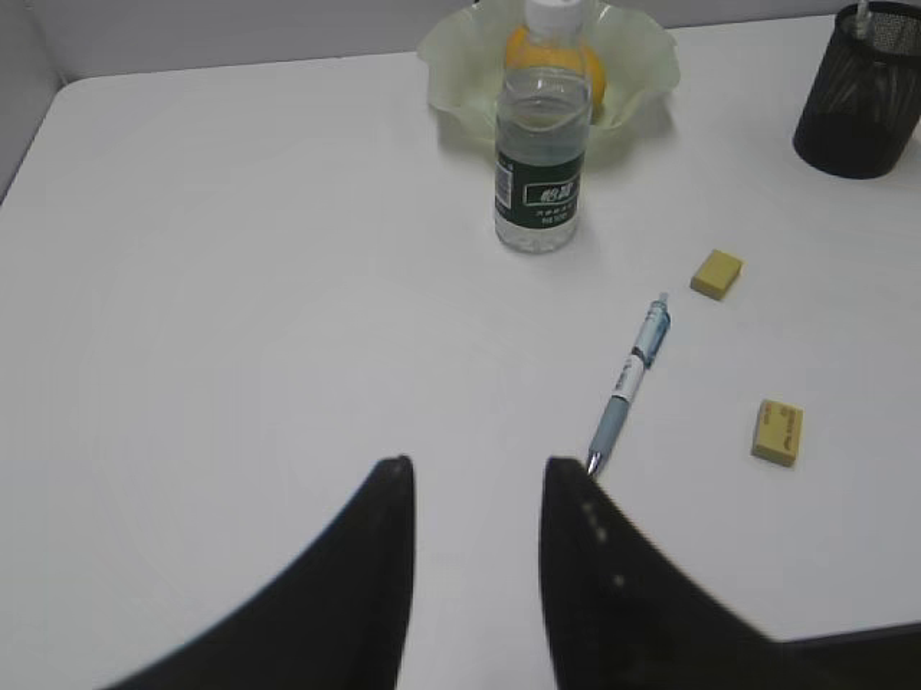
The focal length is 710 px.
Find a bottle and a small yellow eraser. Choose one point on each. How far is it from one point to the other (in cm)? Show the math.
Bottle: pixel (544, 99), depth ≈ 42.0 cm
Small yellow eraser: pixel (779, 427), depth ≈ 38.9 cm
Difference in the image plane ≈ 22.6 cm
Depth difference = 42.0 - 38.9 = 3.1 cm
Total distance = sqrt(difference in the image plane^2 + depth difference^2) = sqrt(22.6^2 + 3.1^2) = 22.8 cm
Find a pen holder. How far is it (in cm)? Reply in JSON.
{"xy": [861, 111], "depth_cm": 51.4}
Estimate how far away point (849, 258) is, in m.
0.491
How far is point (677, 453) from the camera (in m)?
0.393
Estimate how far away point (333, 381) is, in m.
0.433
